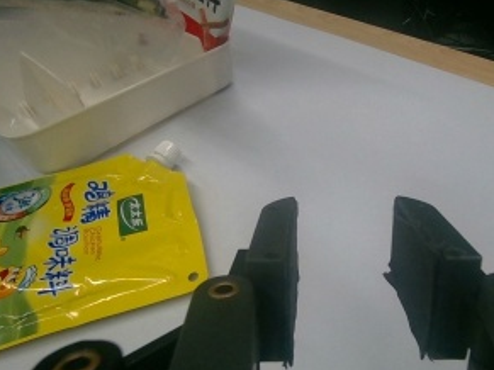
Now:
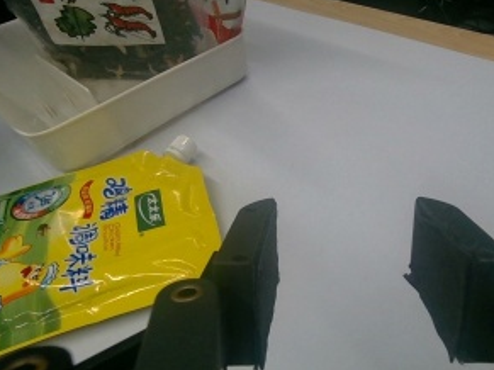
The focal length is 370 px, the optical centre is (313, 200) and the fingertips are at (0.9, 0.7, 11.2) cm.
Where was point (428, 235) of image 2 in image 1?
[404, 233]
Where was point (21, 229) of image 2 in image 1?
out of view
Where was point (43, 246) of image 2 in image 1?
[21, 249]
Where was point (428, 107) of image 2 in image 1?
[407, 121]
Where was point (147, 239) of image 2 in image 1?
[129, 244]
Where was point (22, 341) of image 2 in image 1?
out of view
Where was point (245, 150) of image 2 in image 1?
[228, 157]
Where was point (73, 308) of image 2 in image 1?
[52, 311]
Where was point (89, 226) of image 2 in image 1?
[69, 229]
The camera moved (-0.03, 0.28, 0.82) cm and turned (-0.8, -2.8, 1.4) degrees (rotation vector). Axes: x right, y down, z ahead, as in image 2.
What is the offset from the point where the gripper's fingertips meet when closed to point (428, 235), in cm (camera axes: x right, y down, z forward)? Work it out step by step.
In image 1: (404, 233)
Lens distortion: small
Corrected for the turn = (404, 233) rotated by (0.8, 2.8, -1.4) degrees = (424, 226)
Shift in y = 226 − 235 = -9 px, too small to triangulate
Estimated depth ≈ 8.8 cm
Right of the camera = (x − centre x) × depth ÷ focal length = (428 − 313) × 8.8 ÷ 370 = 2.7 cm
Down from the camera = (y − centre y) × depth ÷ focal length = (235 − 200) × 8.8 ÷ 370 = 0.8 cm
From the fingertips = (right, down, depth) − fingertips = (2.7, 0.8, 8.8) − (0.9, 0.7, 11.2) = (1.8, 0.1, -2.4) cm
Between the fingers? yes
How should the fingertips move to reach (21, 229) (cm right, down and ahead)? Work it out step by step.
In image 1: out of view, so can't triangulate
Estimated depth ≈ 25.6 cm
Right of the camera ≈ -20.4 cm
Down from the camera ≈ 2.1 cm
From the fingertips = (right, down, depth) − fingertips = (-20.4, 2.1, 25.6) − (0.9, 0.7, 11.2) = (-21.3, 1.4, 14.4) cm
Between the fingers? no
